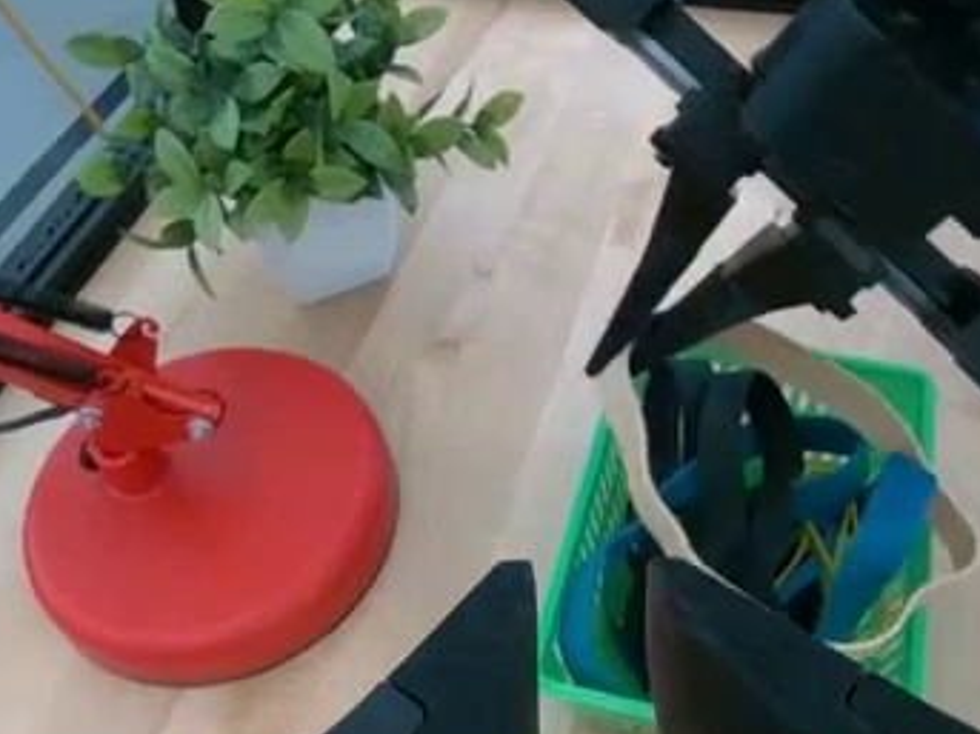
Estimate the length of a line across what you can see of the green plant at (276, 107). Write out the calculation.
Real size ≈ 14.4 cm
Endpoints: (146, 180), (443, 15)
Size in pixels = √((443 − 146)² + (180 − 15)²) = 340 px
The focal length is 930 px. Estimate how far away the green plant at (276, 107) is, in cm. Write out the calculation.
Distance = focal length × real size ÷ size in pixels = 930 × 14.4 ÷ 340 = 39.4 cm
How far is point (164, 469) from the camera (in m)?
0.36
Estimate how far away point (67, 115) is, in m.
2.10
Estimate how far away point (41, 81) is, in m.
2.20
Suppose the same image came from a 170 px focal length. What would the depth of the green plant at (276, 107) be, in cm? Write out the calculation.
Distance = focal length × real size ÷ size in pixels = 170 × 14.4 ÷ 340 = 7.2 cm
